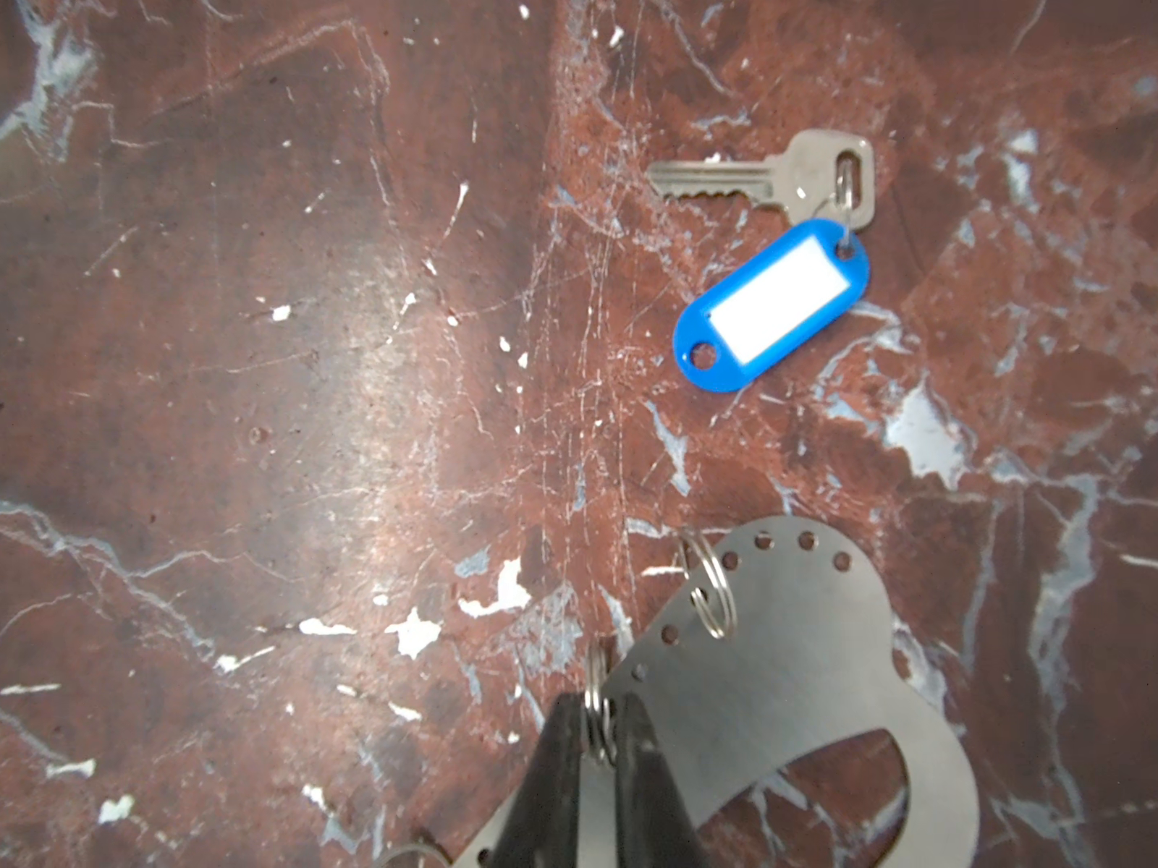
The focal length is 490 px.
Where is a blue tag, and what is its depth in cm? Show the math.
Location: (794, 287)
Edges: (683, 371), (858, 240)
Size in pixels = √((858 − 683)² + (371 − 240)²) = 219 px
Actual size ≈ 4.9 cm
Depth = focal length × actual size ÷ size in pixels = 490 × 4.9 ÷ 219 = 11.0 cm
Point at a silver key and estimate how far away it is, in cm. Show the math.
Location: (794, 179)
Edges: (651, 164), (874, 182)
Size in pixels = √((874 − 651)² + (182 − 164)²) = 224 px
Actual size ≈ 5.3 cm
Depth = focal length × actual size ÷ size in pixels = 490 × 5.3 ÷ 224 = 11.6 cm
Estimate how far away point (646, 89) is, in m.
0.12
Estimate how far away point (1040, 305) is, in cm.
11.2
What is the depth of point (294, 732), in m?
0.12
